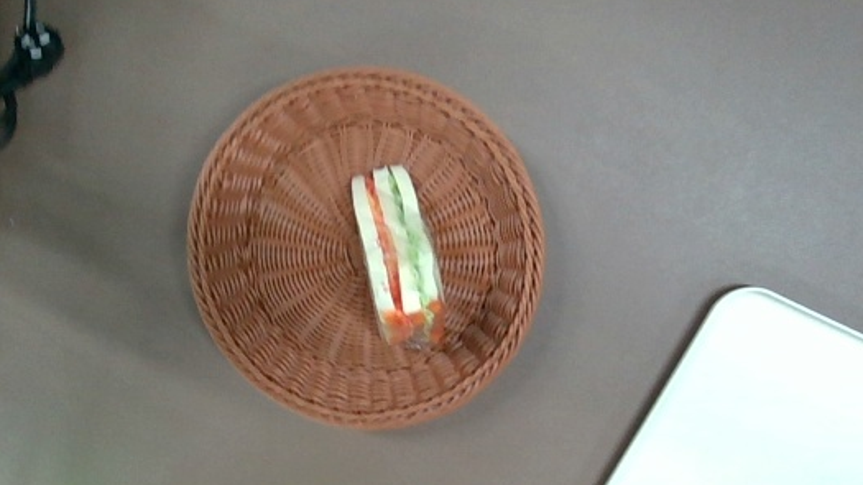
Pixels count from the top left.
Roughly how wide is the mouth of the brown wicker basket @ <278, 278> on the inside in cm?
27
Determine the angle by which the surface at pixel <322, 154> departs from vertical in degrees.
89
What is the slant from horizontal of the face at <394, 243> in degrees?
49
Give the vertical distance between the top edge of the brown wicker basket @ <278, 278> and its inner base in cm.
4
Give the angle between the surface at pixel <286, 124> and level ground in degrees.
56
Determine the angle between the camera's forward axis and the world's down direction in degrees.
8
